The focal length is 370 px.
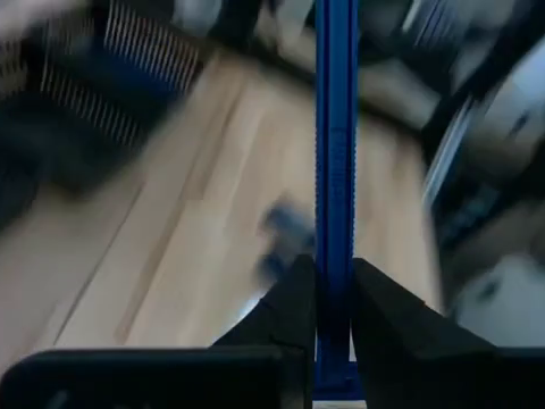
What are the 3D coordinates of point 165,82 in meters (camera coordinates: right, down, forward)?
(-0.130, -0.149, 0.458)

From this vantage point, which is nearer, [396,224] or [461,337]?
[461,337]

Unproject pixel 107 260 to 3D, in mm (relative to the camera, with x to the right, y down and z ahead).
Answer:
(-138, 47, 317)

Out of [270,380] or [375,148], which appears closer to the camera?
[270,380]

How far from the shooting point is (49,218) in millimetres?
319

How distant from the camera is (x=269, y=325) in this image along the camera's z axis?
65mm

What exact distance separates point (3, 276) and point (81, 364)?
30.6 centimetres

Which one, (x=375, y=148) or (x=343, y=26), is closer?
(x=343, y=26)

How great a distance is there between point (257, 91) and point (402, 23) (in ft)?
1.32

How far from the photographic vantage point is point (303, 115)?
55.4 centimetres

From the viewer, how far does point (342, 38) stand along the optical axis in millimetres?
84

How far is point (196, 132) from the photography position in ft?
1.47

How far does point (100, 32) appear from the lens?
45.7cm

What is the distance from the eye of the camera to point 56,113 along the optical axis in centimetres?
38.0

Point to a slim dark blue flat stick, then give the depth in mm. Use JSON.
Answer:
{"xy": [336, 135], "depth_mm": 87}

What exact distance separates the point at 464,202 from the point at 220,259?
51.8cm

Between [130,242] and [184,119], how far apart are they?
0.18m

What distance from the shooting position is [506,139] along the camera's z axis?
611 mm
